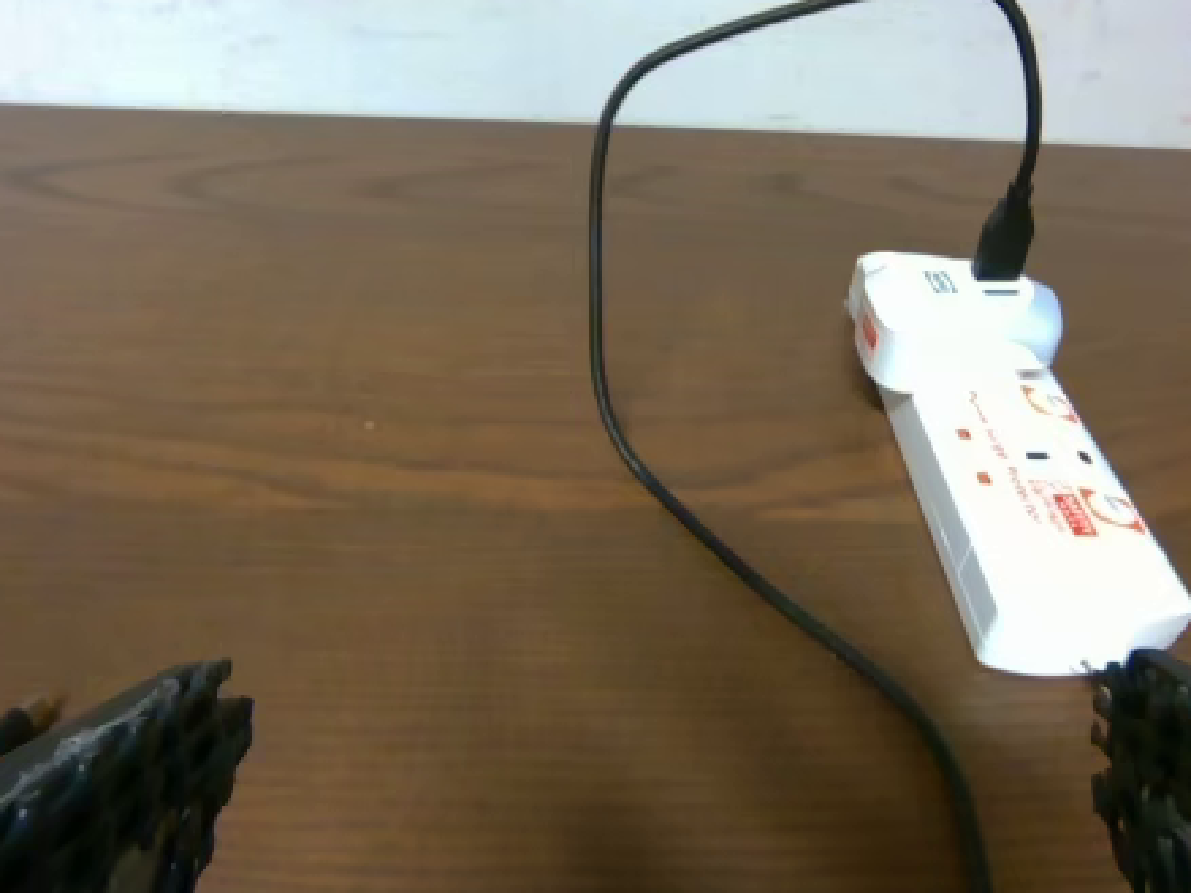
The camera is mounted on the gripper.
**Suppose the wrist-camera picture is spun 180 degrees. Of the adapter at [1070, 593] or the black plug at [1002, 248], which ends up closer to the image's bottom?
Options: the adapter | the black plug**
the black plug

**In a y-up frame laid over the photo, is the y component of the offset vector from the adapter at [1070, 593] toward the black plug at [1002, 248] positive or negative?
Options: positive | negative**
positive

